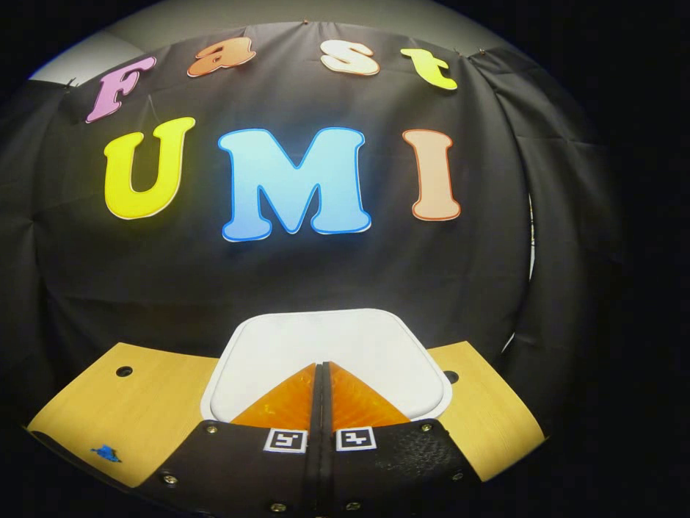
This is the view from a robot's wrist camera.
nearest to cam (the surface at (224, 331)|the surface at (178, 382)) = the surface at (178, 382)
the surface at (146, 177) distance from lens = 39.8 cm
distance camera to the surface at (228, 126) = 42.7 cm
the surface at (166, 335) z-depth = 49.7 cm
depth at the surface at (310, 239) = 53.4 cm
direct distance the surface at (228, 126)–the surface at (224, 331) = 60.1 cm
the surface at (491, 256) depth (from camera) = 63.9 cm
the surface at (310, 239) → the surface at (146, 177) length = 48.2 cm
